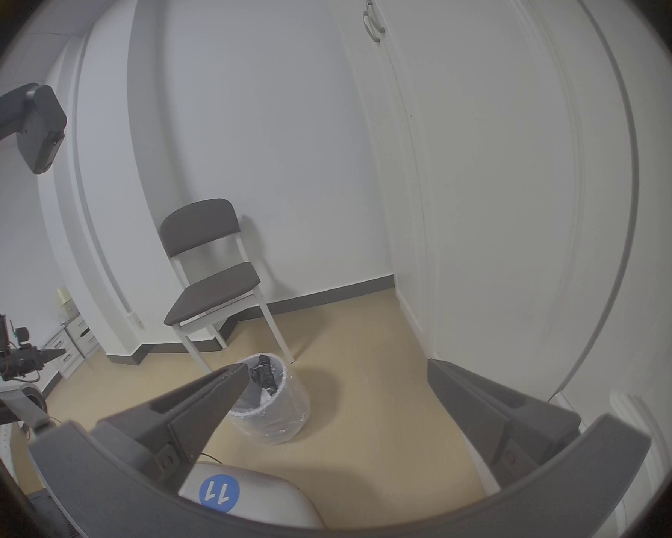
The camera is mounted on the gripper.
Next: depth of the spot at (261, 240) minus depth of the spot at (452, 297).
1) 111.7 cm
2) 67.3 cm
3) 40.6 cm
2

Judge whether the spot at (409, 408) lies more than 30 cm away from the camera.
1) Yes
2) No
1

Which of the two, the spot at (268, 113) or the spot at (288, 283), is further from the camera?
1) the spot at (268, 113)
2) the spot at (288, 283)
2

